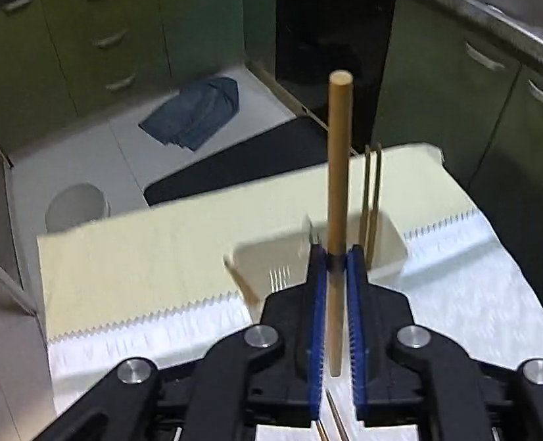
sensor-to-pixel <219, 18> distance: 1.69 m
camera depth of pixel <33, 87>: 1.43 m
est. distance pixel <33, 87> to pixel <372, 92>: 1.37 m
depth reading for pixel <71, 128>: 1.70 m
measured depth of pixel <539, 261>: 0.94 m
